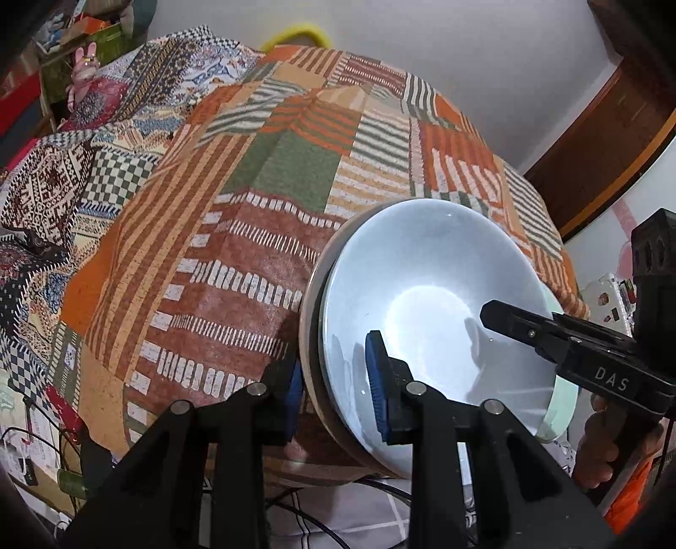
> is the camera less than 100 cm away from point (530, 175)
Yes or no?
no
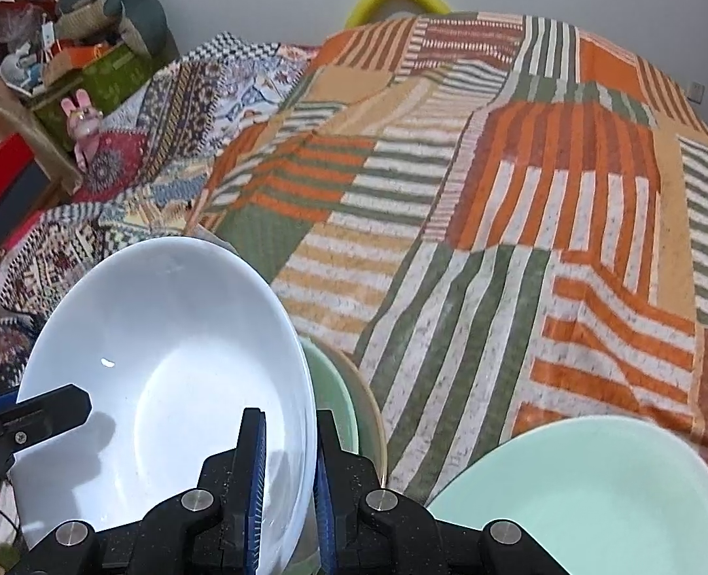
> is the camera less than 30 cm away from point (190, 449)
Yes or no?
yes
